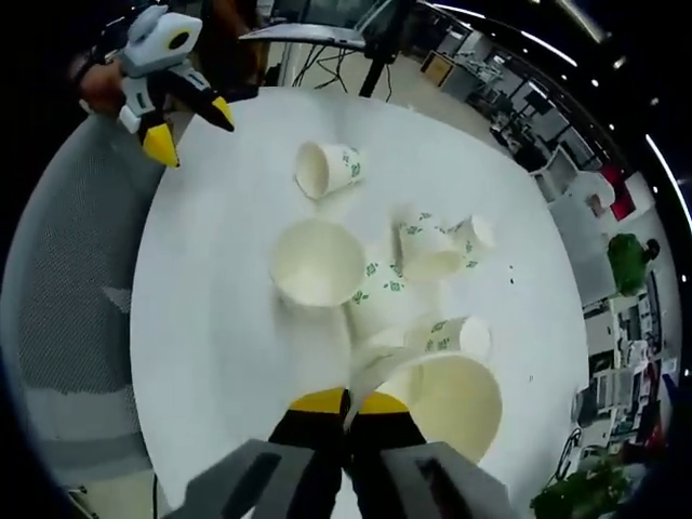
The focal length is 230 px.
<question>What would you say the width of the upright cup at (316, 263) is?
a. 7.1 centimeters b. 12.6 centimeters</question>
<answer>a</answer>
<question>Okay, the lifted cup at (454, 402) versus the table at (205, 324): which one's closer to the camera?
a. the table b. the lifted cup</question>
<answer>b</answer>
